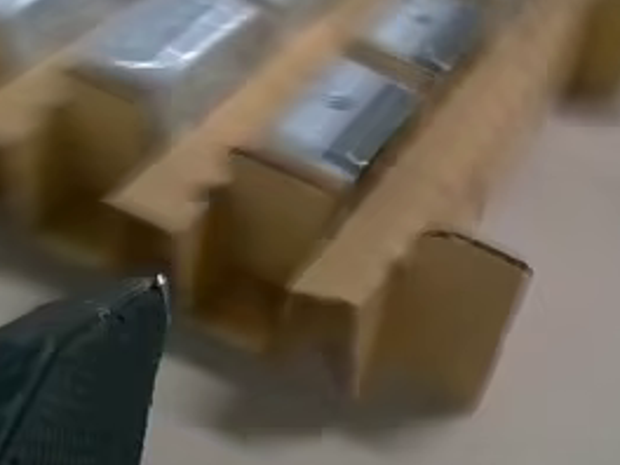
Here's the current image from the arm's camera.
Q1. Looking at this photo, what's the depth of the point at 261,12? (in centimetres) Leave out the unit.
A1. 24.2

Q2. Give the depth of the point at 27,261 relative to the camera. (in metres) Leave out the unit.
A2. 0.227

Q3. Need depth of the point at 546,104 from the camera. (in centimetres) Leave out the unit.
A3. 28.7

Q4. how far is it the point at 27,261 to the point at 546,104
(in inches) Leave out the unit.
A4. 6.3

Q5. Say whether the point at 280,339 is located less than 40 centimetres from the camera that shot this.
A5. Yes.

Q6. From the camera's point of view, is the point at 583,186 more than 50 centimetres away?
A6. No.

